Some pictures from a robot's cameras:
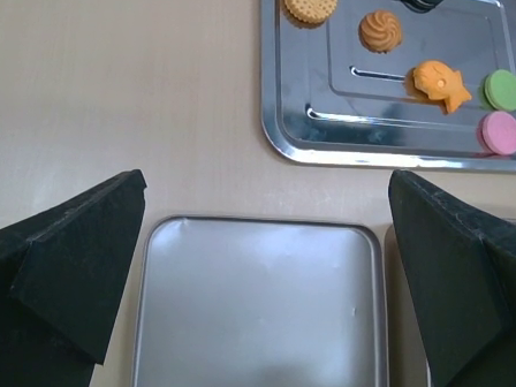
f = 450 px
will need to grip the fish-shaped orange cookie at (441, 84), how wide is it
Roughly 4cm.
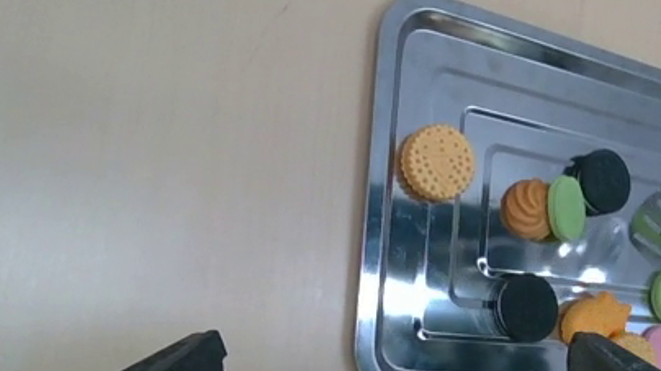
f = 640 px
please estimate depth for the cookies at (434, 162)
Roughly 39cm.
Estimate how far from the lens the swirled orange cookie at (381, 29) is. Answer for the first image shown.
Roughly 41cm.
